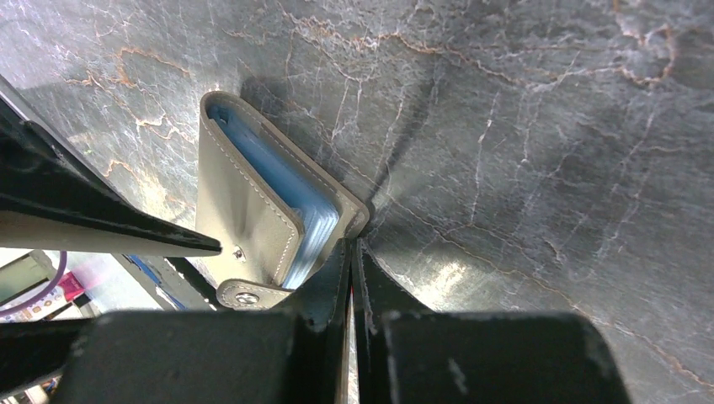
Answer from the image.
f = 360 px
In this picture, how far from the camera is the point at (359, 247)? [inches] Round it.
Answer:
5 in
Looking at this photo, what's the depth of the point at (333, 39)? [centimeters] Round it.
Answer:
11 cm
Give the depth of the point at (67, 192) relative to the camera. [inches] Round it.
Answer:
4 in
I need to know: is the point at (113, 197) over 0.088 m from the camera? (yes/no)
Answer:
yes
